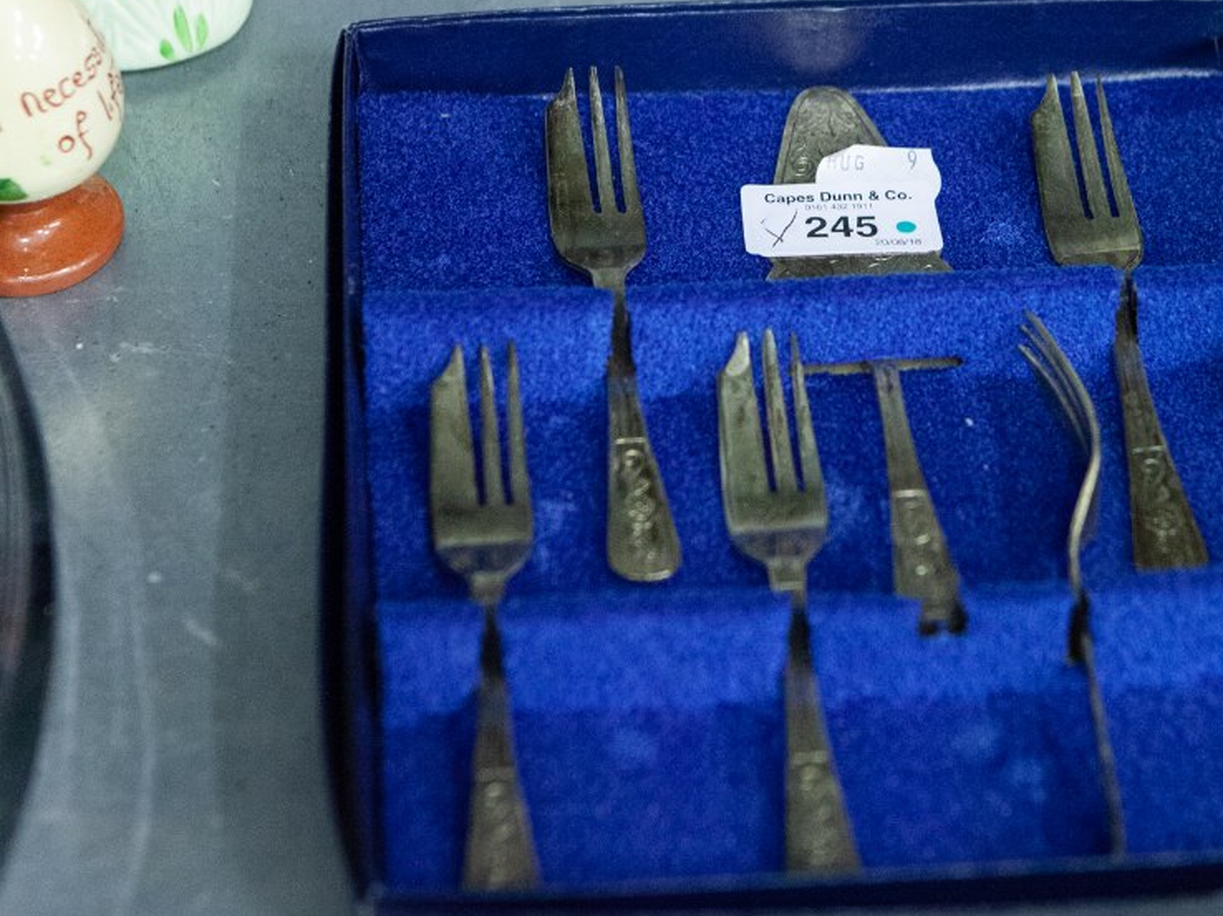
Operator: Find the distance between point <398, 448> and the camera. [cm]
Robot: 74.3 cm
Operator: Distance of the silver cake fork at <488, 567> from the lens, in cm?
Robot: 71.3 cm
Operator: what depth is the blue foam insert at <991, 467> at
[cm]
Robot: 75.5 cm
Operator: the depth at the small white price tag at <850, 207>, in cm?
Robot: 80.8 cm
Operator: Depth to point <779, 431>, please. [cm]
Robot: 74.6 cm
